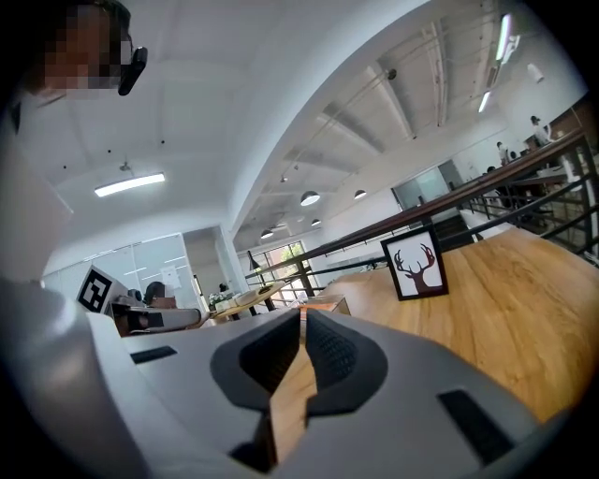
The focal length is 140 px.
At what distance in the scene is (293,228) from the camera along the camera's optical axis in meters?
6.70

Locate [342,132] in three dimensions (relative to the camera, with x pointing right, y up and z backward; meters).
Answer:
(1.130, 3.078, -3.408)

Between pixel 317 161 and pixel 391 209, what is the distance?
12.014 ft

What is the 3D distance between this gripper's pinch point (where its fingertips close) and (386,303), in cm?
44.6

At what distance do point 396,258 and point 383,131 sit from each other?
5632 millimetres

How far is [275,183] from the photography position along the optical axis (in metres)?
4.67

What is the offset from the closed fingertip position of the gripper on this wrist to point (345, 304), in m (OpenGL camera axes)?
(0.134, -0.137, -0.279)

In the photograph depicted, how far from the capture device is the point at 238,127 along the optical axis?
2.00 meters

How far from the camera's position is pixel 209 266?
5056 mm

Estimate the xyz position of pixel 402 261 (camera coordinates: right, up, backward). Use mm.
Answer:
(296, -64, -365)

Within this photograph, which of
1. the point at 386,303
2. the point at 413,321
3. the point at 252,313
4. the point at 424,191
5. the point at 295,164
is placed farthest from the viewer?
the point at 424,191

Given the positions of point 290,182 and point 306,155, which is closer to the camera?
point 306,155

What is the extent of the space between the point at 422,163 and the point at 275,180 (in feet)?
18.53

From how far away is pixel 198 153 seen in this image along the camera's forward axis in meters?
2.32

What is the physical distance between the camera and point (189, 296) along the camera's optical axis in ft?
7.70

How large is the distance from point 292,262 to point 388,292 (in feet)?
4.31

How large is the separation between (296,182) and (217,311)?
4.92m

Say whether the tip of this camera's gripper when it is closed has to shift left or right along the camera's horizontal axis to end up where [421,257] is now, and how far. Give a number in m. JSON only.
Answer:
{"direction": "right", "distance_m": 0.339}

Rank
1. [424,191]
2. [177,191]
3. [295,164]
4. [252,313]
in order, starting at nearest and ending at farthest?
[252,313]
[177,191]
[295,164]
[424,191]

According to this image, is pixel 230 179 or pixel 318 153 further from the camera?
pixel 318 153

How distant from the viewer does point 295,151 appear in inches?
138.52

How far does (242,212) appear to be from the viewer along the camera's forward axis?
2.65m

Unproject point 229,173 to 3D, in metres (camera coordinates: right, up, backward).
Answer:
(-1.526, 1.394, -2.627)

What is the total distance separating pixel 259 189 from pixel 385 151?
19.478 feet

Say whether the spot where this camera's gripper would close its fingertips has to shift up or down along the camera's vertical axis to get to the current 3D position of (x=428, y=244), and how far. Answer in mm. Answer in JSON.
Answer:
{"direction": "up", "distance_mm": 40}

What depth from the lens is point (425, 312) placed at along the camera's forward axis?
0.906 ft

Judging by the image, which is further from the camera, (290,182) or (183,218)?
(290,182)
